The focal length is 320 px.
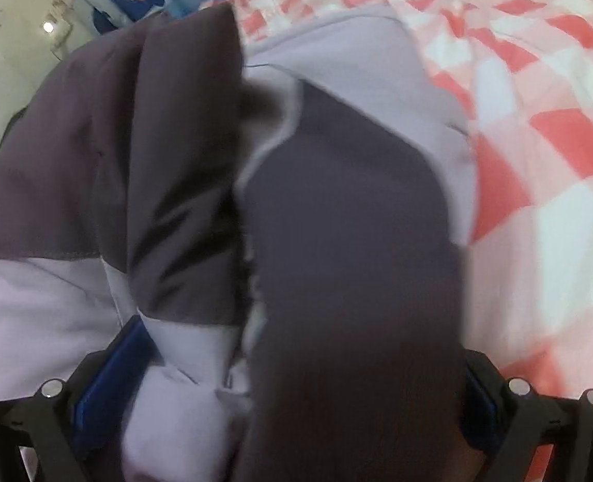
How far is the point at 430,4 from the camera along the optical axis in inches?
10.76

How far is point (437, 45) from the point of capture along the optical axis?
8.95 inches

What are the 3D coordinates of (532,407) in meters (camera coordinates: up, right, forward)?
(-0.039, 0.055, 0.051)

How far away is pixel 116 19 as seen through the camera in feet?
2.65

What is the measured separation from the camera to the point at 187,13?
0.90m

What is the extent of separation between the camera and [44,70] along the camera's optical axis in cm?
94.2

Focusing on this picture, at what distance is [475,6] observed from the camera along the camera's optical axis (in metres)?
0.23

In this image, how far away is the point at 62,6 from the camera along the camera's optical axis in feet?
2.45

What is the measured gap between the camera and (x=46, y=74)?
958mm

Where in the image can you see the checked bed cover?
(583, 145)
